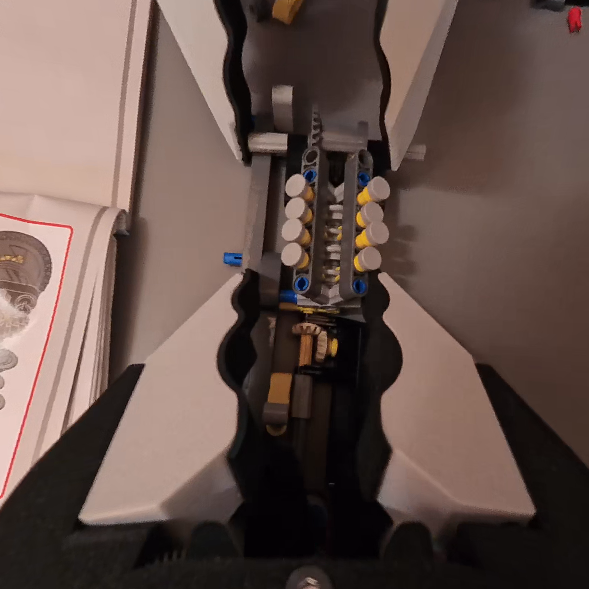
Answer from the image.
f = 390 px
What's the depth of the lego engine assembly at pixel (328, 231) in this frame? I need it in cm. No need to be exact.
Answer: The range from the camera to the lego engine assembly at pixel (328, 231) is 14 centimeters.
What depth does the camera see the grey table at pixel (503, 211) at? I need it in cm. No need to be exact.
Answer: The distance between the lens and the grey table at pixel (503, 211) is 18 centimeters.
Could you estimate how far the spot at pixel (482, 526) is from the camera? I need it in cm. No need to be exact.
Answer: The distance between the lens and the spot at pixel (482, 526) is 6 centimeters.
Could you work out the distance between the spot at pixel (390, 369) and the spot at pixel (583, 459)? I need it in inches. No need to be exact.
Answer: The vector from the spot at pixel (390, 369) to the spot at pixel (583, 459) has a length of 5 inches.
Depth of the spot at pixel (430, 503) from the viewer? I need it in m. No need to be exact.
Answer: The spot at pixel (430, 503) lies at roughly 0.06 meters from the camera.
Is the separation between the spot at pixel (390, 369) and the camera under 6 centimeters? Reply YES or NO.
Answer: NO
